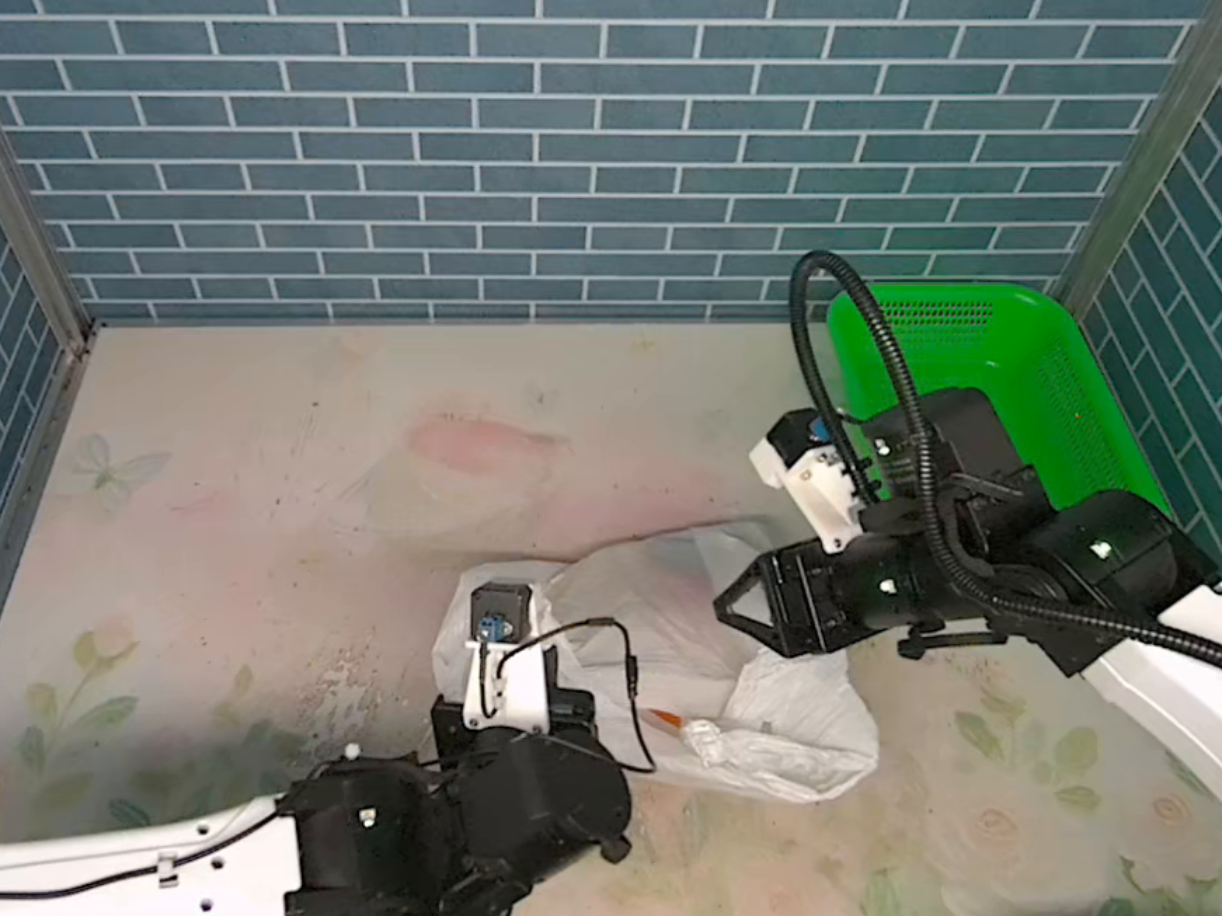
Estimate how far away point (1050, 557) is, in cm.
48.4
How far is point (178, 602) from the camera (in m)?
1.01
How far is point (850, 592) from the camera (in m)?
0.62
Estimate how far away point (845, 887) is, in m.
0.84
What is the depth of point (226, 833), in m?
0.48
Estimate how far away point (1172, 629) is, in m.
0.46
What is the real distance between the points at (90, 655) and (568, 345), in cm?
61.1
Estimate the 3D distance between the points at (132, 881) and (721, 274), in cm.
94.5
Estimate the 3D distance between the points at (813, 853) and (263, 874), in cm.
53.8
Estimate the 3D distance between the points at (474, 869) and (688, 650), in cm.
38.8
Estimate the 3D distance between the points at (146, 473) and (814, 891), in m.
0.76
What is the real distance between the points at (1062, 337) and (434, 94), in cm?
72.0
